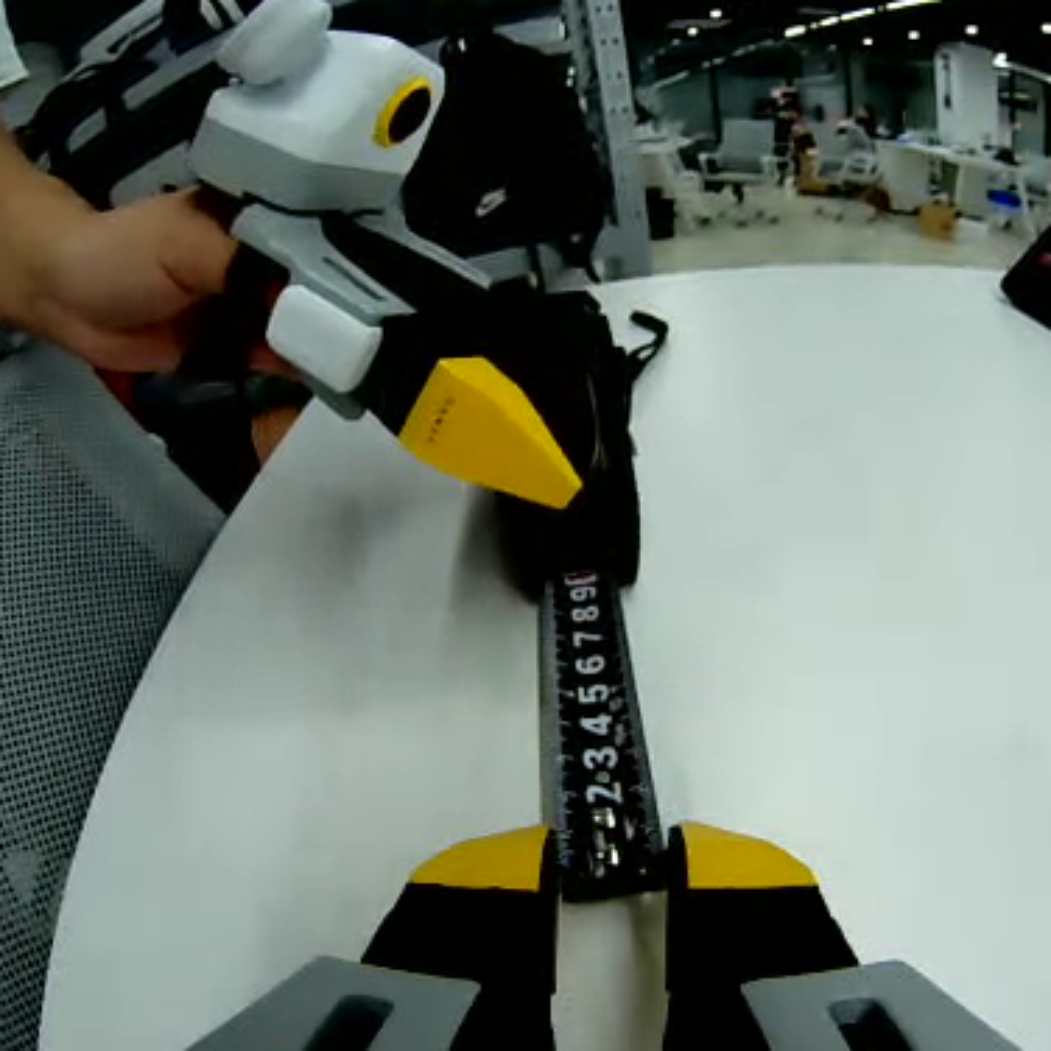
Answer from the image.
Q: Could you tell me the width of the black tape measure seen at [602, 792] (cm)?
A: The real width of the black tape measure seen at [602, 792] is roughly 2.2 centimeters.
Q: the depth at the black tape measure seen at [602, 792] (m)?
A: The camera is separated from the black tape measure seen at [602, 792] by 0.118 meters.
